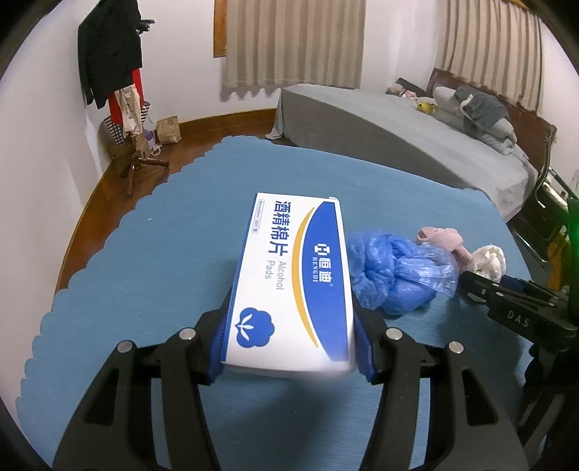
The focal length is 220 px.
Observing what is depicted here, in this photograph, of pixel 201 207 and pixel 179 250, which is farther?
pixel 201 207

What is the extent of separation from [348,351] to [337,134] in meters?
1.24

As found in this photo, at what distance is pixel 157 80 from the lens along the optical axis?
1.38 meters

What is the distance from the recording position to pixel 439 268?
0.484ft

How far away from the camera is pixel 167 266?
191mm

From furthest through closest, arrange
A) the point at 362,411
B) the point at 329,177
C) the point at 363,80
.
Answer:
the point at 363,80 → the point at 329,177 → the point at 362,411

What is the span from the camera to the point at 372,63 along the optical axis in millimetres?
2033

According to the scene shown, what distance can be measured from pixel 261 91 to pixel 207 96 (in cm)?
55.0

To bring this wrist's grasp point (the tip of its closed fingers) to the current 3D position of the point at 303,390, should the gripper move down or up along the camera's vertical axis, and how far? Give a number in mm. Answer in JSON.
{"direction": "down", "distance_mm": 66}

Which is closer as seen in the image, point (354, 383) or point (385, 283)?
point (354, 383)

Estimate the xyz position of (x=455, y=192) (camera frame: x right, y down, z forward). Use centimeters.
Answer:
(29.9, -8.1, 31.8)

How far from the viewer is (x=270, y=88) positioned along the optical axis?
190.8cm

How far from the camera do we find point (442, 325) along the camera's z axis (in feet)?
0.50

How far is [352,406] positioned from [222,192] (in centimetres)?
27.4

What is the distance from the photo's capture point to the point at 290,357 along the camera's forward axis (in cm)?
7.7

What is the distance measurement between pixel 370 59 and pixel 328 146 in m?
1.97

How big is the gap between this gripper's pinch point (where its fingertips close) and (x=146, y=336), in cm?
12.5

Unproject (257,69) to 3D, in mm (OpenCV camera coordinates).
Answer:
(-322, -1603, 1660)

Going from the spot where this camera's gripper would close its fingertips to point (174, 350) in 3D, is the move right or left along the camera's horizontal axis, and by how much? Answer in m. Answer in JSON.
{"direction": "left", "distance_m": 0.041}

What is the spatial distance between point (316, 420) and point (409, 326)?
0.10 metres

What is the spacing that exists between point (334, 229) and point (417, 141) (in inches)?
33.95

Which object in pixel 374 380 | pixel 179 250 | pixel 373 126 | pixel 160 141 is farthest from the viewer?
pixel 160 141

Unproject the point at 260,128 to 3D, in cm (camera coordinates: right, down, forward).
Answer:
(-30.7, -106.7, 199.4)

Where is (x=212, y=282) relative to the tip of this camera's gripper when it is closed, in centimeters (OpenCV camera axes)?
(-6.8, 0.5, 5.1)

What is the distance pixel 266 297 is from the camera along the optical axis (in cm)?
9.2

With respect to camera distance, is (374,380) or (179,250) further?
(179,250)

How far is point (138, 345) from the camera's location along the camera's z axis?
5.14 inches
